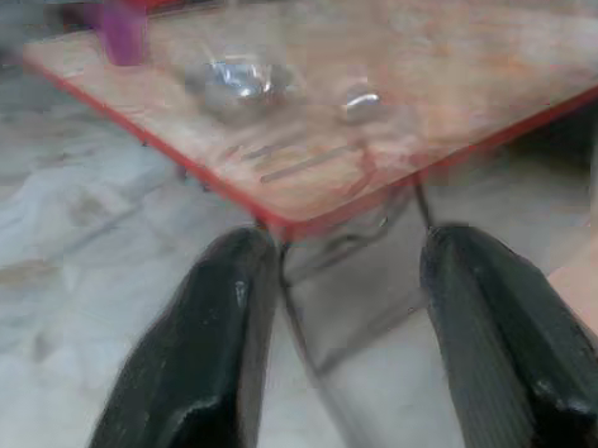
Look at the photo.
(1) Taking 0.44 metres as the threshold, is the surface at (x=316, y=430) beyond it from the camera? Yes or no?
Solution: yes
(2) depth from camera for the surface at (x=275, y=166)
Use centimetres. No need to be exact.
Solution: 47 centimetres
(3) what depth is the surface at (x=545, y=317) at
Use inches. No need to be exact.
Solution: 3 inches
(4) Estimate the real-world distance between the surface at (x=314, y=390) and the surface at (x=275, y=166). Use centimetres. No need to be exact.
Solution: 69 centimetres
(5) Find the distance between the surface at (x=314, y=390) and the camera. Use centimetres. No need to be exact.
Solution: 103 centimetres
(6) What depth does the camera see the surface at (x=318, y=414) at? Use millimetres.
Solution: 990 millimetres
